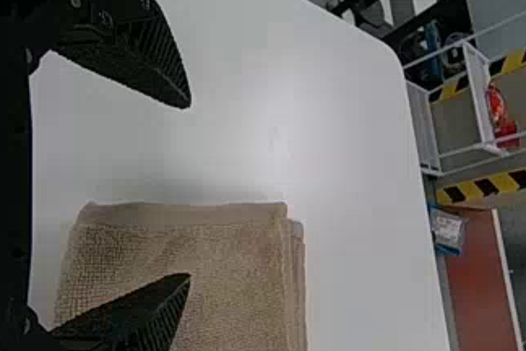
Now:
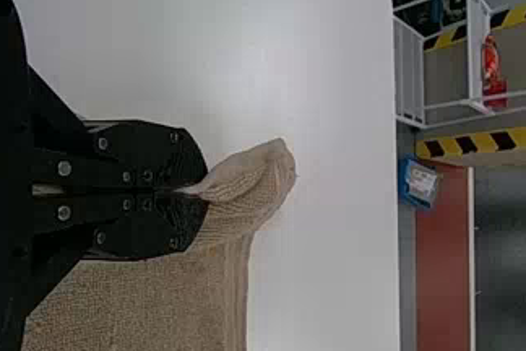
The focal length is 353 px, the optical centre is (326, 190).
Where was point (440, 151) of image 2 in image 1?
[461, 196]
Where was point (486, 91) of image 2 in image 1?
[497, 134]
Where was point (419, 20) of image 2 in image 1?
[421, 76]
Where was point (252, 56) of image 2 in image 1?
[292, 129]
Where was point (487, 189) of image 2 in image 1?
[515, 229]
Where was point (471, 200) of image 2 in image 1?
[501, 242]
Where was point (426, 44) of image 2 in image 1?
[431, 97]
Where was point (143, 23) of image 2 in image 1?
[206, 113]
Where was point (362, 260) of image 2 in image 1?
[409, 308]
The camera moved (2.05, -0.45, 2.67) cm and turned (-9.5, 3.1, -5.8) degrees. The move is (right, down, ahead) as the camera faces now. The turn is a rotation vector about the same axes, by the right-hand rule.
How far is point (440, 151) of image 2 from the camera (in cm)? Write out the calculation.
Match in image 1: (461, 196)
Lens distortion: small
Without the rotation = (461, 196) rotated by (9.5, -3.1, 5.8) degrees = (442, 150)
Parallax in x = 442 - 440 = 2 px, too small to triangulate
Depth by eye ≈ 206.7 cm
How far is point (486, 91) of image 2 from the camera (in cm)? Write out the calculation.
Match in image 1: (497, 134)
Lens distortion: small
Without the rotation = (497, 134) rotated by (9.5, -3.1, 5.8) degrees = (487, 91)
Parallax in x = 487 - 486 = 1 px, too small to triangulate
Depth by eye ≈ 165.6 cm
